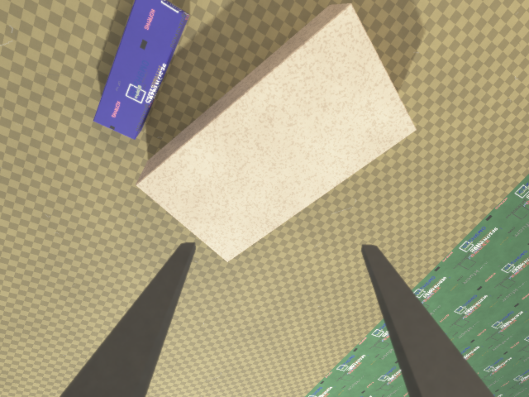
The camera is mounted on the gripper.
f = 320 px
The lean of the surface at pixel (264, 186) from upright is 90°.
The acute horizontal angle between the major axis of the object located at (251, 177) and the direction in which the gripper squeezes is 37°.
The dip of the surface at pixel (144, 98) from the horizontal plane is 0°.
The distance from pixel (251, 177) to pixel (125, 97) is 12.5 centimetres.
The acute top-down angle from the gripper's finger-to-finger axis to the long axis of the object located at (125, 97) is 59°.
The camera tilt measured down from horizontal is 59°.
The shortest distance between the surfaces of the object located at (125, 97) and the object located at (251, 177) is 2.5 centimetres.
